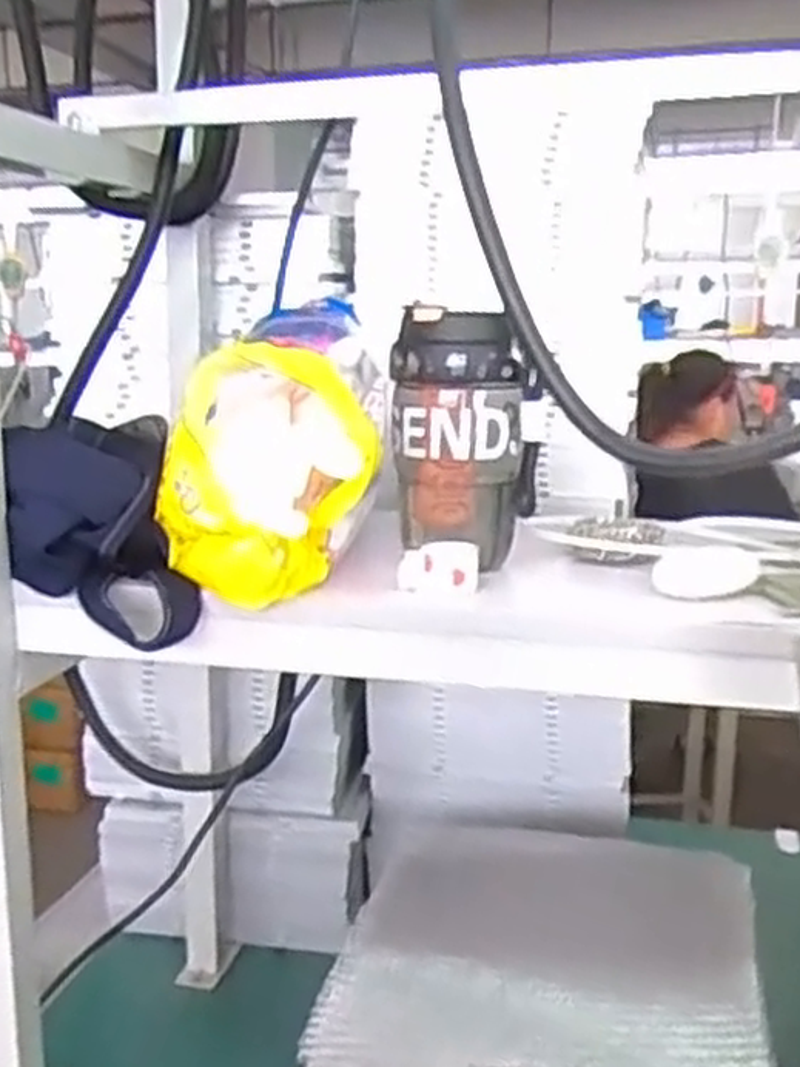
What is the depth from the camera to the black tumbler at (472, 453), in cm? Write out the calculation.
Edge pixels: (482, 312), (482, 572)
Real size across the line of sight ≈ 15.7 cm
Size in the image = 572 - 312 = 260 px
Focal length ≈ 1110 px
Depth = focal length × real size / size in the image = 1110 × 15.7 / 260 = 67.0 cm
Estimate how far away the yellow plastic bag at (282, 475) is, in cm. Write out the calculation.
Edge pixels: (261, 340), (261, 609)
Real size across the line of sight ≈ 15.4 cm
Size in the image = 609 - 340 = 269 px
Depth = focal length × real size / size in the image = 1110 × 15.4 / 269 = 63.5 cm
